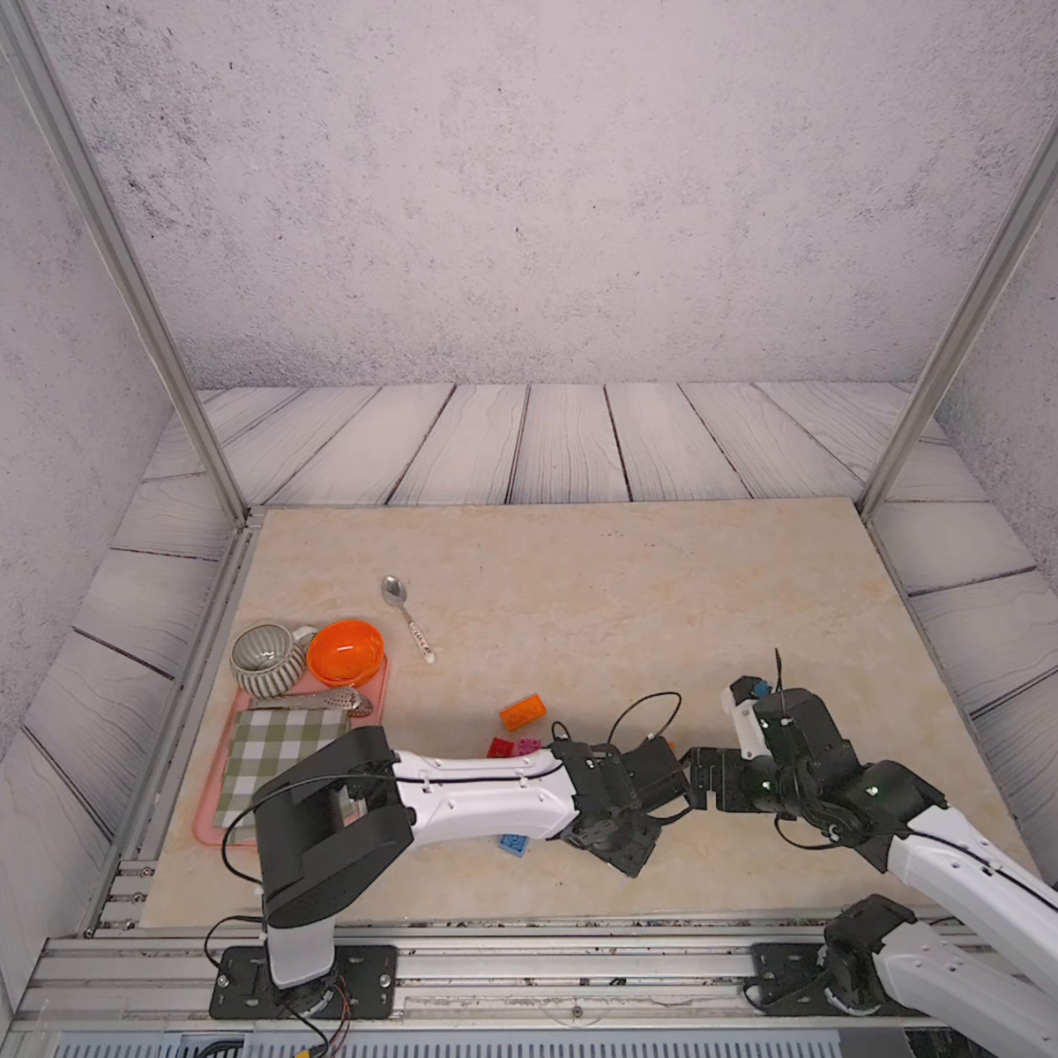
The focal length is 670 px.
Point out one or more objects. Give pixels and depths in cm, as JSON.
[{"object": "grey ribbed cup", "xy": [268, 659], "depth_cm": 101.5}, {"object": "orange plastic bowl", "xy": [344, 653], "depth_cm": 99.9}]
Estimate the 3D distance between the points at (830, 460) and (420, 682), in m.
0.824
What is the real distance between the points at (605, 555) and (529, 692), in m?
0.305
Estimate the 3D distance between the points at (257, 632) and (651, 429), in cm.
71.9
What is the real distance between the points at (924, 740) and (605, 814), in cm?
61.1
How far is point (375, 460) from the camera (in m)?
1.203
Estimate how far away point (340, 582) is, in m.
1.132
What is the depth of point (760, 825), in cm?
86.3
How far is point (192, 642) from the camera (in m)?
1.108
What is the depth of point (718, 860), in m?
0.838
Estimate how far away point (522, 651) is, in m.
1.041
